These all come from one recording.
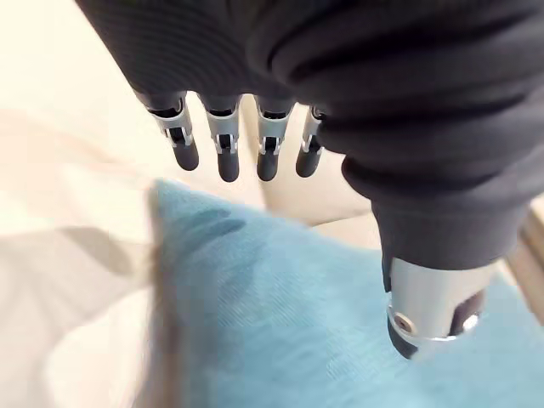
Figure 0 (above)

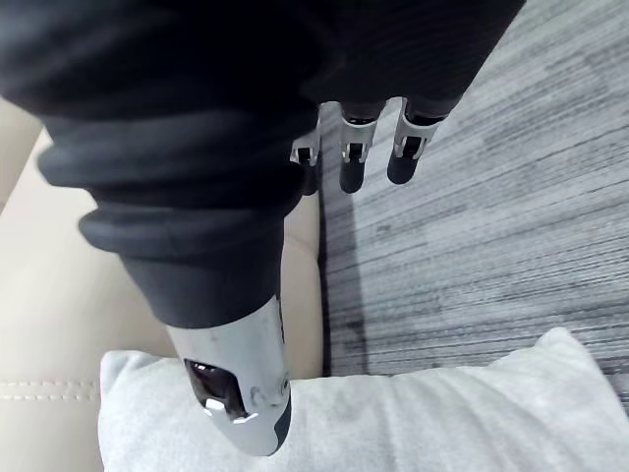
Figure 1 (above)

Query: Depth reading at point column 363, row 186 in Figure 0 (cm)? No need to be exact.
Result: 6 centimeters
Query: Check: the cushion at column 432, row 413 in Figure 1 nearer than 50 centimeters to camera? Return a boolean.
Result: true
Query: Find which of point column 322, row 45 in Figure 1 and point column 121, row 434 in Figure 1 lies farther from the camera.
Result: point column 121, row 434 in Figure 1
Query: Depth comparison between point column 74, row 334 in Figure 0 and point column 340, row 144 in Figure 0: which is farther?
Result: point column 74, row 334 in Figure 0
